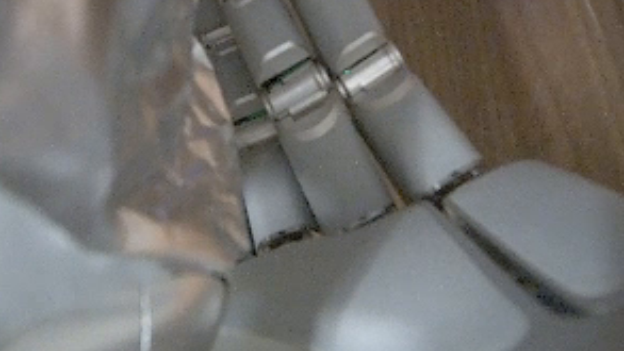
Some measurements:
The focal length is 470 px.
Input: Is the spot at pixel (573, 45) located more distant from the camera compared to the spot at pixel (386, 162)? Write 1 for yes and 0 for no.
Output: 1
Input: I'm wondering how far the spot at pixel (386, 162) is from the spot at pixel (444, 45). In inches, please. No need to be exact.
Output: About 6 inches, straight-line.
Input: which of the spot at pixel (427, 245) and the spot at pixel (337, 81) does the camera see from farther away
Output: The spot at pixel (337, 81).
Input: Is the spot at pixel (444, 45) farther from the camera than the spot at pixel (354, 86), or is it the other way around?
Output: The spot at pixel (444, 45) is further.
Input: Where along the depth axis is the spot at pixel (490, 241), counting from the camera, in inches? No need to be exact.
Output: Looks like 3 inches.
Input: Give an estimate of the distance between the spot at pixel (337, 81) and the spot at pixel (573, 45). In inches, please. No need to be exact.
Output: Estimated: 5 inches.
